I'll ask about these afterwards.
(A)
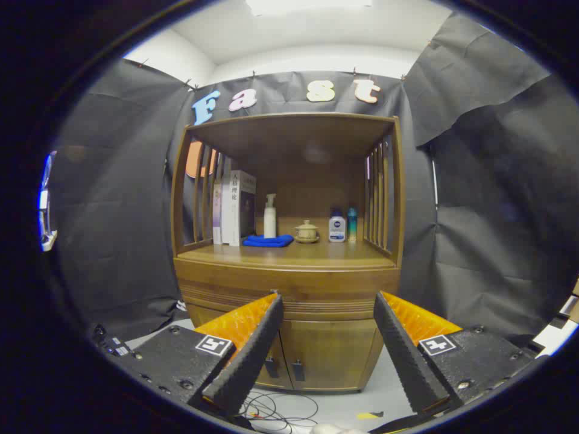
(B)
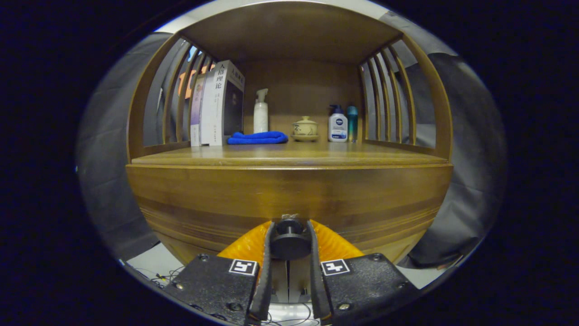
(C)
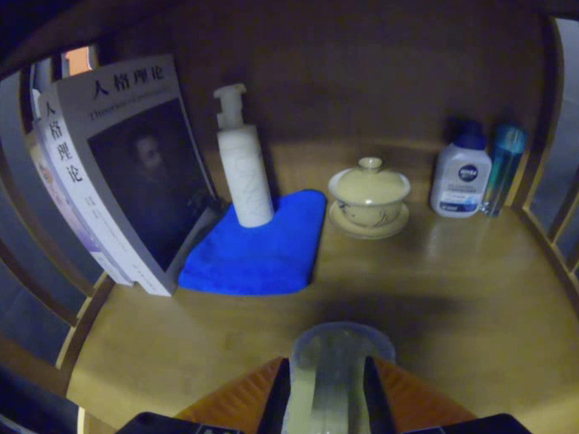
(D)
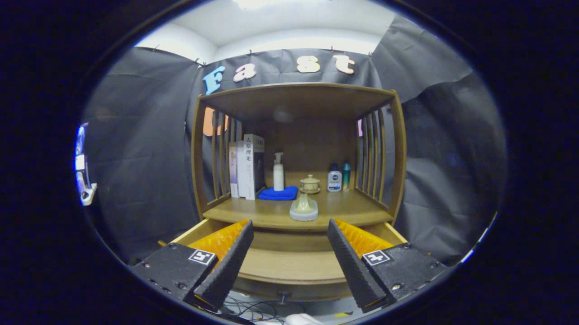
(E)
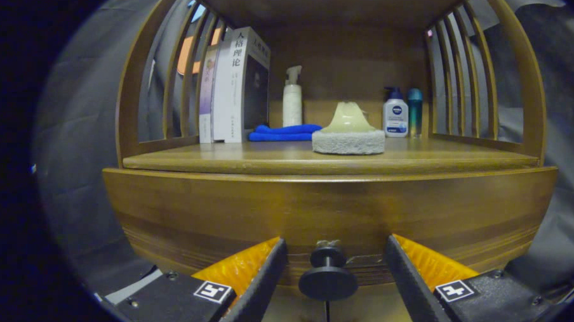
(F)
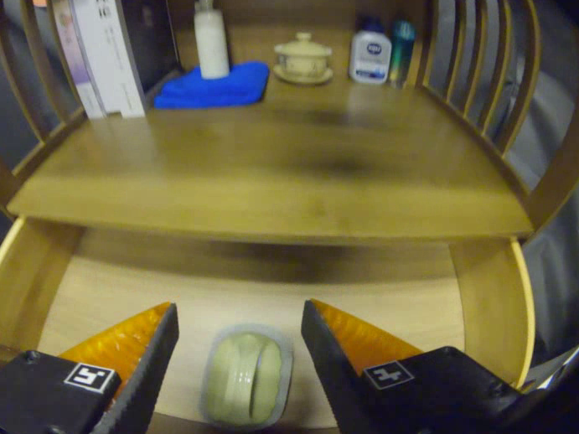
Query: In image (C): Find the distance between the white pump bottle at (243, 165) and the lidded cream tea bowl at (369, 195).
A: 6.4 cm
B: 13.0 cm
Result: B
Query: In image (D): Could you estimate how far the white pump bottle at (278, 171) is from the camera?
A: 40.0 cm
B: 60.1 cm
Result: B
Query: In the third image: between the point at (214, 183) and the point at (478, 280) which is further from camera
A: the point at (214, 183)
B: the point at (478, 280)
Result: A
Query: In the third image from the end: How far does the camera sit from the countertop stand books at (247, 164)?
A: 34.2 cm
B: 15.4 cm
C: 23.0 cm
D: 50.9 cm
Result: D
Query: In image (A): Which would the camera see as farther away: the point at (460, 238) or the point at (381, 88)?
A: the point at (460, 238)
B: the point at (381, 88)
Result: B
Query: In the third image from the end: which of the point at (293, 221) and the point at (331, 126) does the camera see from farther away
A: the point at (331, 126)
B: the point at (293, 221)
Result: A
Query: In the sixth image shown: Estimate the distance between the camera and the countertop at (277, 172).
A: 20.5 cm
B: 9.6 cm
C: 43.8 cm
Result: A
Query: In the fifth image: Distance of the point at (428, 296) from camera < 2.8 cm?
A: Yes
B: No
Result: B
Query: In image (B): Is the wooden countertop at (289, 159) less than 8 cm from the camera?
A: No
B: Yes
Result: A
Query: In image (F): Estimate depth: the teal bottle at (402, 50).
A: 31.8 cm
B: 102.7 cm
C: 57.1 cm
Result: A
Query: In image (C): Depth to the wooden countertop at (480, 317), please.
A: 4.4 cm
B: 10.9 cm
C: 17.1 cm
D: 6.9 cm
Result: C
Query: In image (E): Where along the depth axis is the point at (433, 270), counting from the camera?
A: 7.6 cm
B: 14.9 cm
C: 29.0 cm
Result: A
